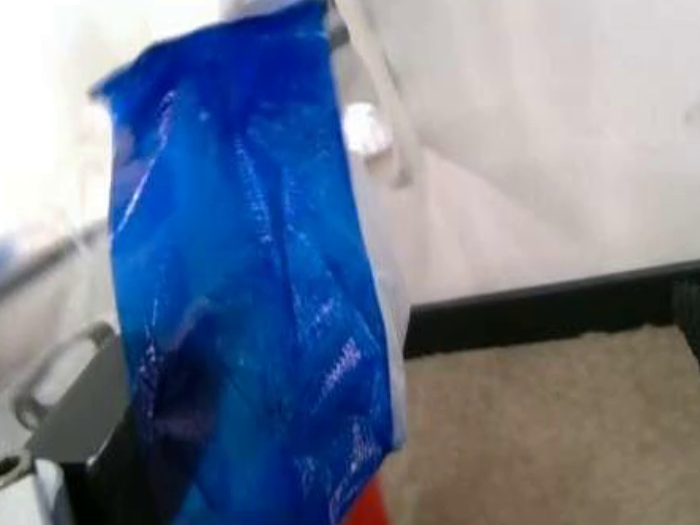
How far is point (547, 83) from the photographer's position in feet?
1.409

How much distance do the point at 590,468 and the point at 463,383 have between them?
153mm

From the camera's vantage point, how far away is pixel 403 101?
0.487 m

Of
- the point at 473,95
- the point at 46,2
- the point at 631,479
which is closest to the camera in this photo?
the point at 631,479

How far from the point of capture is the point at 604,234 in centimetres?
45.5

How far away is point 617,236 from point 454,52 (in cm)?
19.5

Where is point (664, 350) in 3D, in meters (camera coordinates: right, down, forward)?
(0.289, 0.060, 0.442)

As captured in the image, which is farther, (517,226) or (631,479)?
(517,226)

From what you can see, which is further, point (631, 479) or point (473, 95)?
point (473, 95)

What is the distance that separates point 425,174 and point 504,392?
17.9 cm

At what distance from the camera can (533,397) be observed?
47.3 centimetres

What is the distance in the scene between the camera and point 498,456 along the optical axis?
0.450 m

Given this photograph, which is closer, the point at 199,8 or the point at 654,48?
the point at 654,48

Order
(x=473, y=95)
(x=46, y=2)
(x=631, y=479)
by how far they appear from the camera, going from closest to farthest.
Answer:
1. (x=631, y=479)
2. (x=473, y=95)
3. (x=46, y=2)

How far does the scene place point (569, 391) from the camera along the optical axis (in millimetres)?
460

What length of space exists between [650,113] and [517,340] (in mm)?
208

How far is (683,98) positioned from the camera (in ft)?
1.285

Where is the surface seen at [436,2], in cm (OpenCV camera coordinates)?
(7.6, -16.9, 44.3)

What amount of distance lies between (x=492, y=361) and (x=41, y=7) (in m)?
0.578

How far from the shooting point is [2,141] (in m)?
0.727

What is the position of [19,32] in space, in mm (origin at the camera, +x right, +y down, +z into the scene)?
(-381, -200, 641)

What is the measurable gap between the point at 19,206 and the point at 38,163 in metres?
0.082

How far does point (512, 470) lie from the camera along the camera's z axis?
1.418 ft
